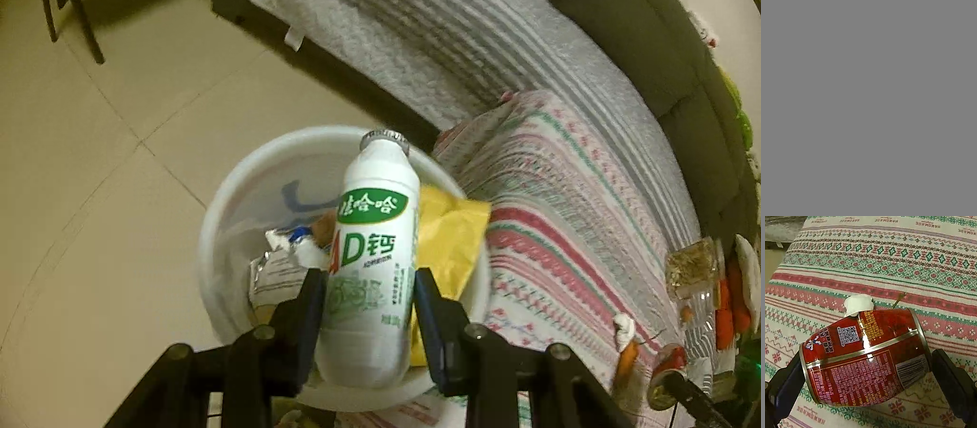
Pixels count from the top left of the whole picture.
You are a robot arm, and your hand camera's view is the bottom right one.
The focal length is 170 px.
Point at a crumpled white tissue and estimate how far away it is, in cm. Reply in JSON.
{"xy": [859, 304], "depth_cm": 18.3}
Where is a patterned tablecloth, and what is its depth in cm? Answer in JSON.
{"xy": [953, 266], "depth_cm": 20.4}
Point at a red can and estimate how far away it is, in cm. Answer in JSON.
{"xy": [865, 359], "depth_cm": 9.3}
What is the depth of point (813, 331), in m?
0.208
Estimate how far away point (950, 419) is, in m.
0.133
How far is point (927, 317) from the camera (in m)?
0.186
